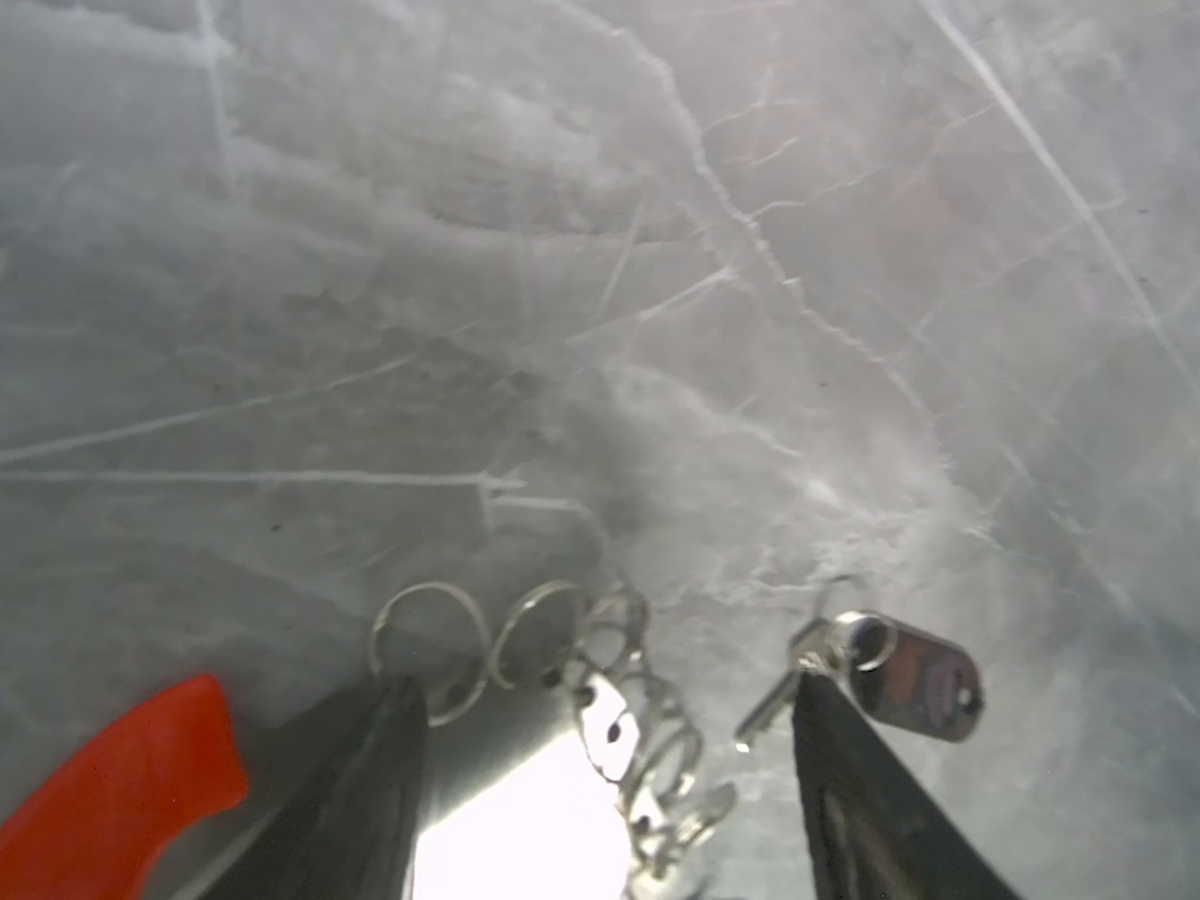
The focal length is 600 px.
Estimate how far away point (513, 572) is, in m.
0.125
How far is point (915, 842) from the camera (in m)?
0.063
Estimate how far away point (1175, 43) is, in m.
0.256
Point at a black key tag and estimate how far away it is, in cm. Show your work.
Pixel: (916, 692)
Edge pixels: (893, 725), (928, 635)
Apparent span = √((928 - 893)² + (725 - 635)²) = 97 px
Actual span ≈ 2.4 cm
Distance from the camera = focal length × actual span / apparent span = 600 × 2.4 / 97 = 14.8 cm
